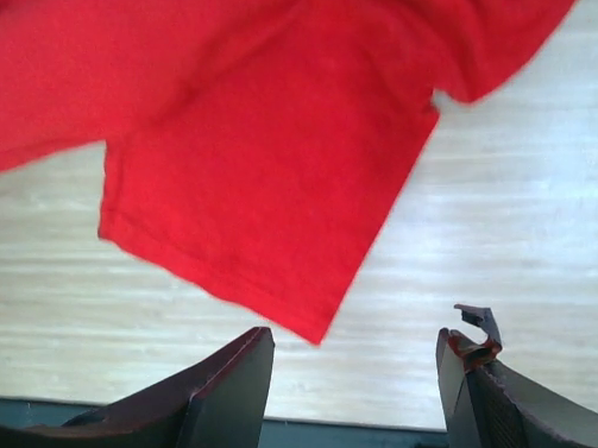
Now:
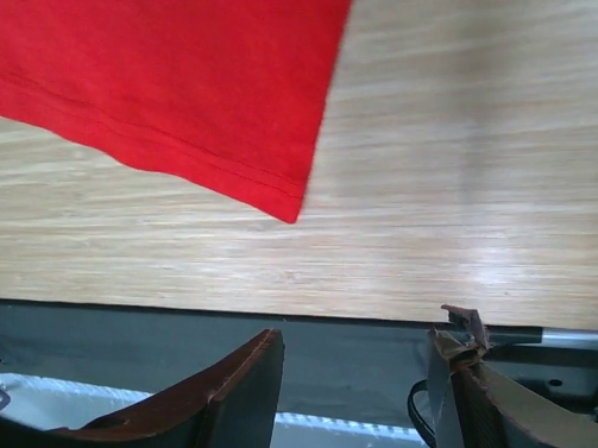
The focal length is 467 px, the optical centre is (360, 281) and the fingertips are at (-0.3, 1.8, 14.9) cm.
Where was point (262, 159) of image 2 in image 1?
[307, 302]
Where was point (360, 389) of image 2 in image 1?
out of view
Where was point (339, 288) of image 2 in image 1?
[337, 397]
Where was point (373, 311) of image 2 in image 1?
[358, 417]
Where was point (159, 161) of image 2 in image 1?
[236, 296]
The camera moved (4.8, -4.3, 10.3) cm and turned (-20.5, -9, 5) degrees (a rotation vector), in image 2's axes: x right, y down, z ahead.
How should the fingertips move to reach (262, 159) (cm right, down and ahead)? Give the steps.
Match in image 1: (307, 302)
Lens distortion: small
Without the rotation = (307, 302) rotated by (20.5, 9, -5) degrees = (375, 132)
Parallax in x = 375 − 262 = 113 px
Pixels from centre = 375 − 360 = 15 px
Depth = (focal length × move right − pixels from centre × move ahead) / parallax = (467 × 4.8 − 15 × 10.3) / 113 = (2241.6 − 154.5) / 113 = 2087.1 / 113 = 18.5 cm
Right of the camera = (x − centre x) × depth / focal length = (262 − 360) × 18.5 / 467 = -3.9 cm
Down from the camera = (y − centre y) × depth / focal length = (159 − 281) × 18.5 / 467 = -4.8 cm
From the fingertips = (right, down, depth) − fingertips = (-3.9, -4.8, 18.5) − (-0.3, 1.8, 14.9) = (-3.6, -6.6, 3.6) cm
Between the fingers? no
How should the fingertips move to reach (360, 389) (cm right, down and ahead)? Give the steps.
Match in image 1: out of view, so can't triangulate
Estimated depth ≈ 29.4 cm
Right of the camera = (x − centre x) × depth / focal length = (360 − 360) × 29.4 / 467 = 0.0 cm
Down from the camera = (y − centre y) × depth / focal length = (389 − 281) × 29.4 / 467 = 6.8 cm
From the fingertips = (right, down, depth) − fingertips = (0.0, 6.8, 29.4) − (-0.3, 1.8, 14.9) = (0.3, 5.0, 14.5) cm
Between the fingers? no
